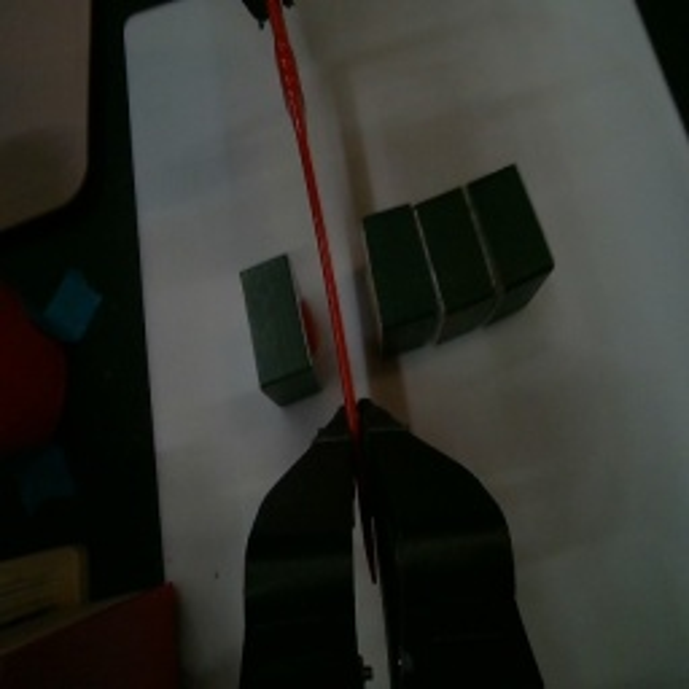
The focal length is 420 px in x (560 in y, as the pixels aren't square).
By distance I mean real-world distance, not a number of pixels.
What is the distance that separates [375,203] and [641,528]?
141mm

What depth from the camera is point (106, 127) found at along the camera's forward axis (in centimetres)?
21.7

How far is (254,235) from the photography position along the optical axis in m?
0.19

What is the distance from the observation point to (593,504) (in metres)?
0.15

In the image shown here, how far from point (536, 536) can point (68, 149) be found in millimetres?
254

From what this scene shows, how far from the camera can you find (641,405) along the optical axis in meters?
0.16

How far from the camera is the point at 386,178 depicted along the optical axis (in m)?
0.19

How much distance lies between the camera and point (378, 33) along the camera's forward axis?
0.20 metres

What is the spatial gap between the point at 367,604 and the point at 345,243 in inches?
4.38

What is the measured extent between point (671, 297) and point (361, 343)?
12.4 cm

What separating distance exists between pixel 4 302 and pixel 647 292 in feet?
0.86

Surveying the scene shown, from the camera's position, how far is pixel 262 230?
18.8cm

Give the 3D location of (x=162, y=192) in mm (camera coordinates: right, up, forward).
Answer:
(-88, 55, 198)

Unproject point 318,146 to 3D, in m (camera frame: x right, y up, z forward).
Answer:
(-0.013, 0.070, 0.194)

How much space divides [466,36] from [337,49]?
6.3 cm

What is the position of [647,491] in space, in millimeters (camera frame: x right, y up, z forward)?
(110, -40, 150)

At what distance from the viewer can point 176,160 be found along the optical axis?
20.1 centimetres

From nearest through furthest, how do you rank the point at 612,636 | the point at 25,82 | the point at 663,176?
the point at 612,636
the point at 663,176
the point at 25,82

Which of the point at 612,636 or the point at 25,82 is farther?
the point at 25,82

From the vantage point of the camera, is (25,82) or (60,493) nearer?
(60,493)

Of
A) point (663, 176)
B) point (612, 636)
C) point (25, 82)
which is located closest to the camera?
point (612, 636)

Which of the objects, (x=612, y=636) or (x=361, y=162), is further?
(x=361, y=162)

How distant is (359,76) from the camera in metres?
0.20
